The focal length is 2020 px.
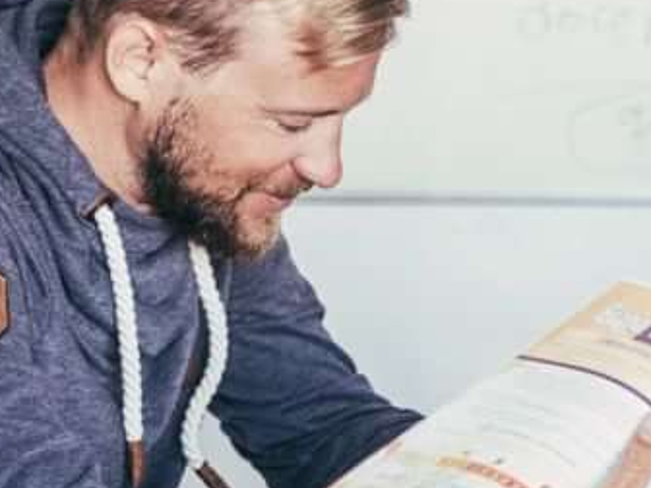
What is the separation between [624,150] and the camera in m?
2.42

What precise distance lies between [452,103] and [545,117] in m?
0.11

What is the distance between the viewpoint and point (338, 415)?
1700 mm

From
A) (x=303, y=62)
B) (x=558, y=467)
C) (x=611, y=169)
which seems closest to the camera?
(x=558, y=467)

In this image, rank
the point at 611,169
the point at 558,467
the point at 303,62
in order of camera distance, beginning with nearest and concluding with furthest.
the point at 558,467, the point at 303,62, the point at 611,169

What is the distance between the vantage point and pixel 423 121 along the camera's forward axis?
7.97 ft

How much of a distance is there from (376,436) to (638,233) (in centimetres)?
87

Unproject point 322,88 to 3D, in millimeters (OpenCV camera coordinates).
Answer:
(-2, -113, 1457)

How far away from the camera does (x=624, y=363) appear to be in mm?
1282

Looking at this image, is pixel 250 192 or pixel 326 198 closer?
pixel 250 192

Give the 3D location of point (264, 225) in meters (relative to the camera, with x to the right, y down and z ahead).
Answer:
(-0.05, -0.01, 1.56)

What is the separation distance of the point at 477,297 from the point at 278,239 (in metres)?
0.81

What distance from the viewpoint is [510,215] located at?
245cm

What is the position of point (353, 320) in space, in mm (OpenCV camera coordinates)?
(35, 94, 2499)

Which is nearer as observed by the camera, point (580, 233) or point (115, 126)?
point (115, 126)

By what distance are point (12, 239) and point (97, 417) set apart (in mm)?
165

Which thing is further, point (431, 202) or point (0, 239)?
point (431, 202)

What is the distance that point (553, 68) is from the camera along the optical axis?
2.41 meters

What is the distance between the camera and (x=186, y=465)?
164 centimetres

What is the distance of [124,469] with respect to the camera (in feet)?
4.94

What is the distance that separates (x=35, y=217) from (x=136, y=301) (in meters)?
0.13

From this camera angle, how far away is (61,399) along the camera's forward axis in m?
1.40

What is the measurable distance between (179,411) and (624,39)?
99cm
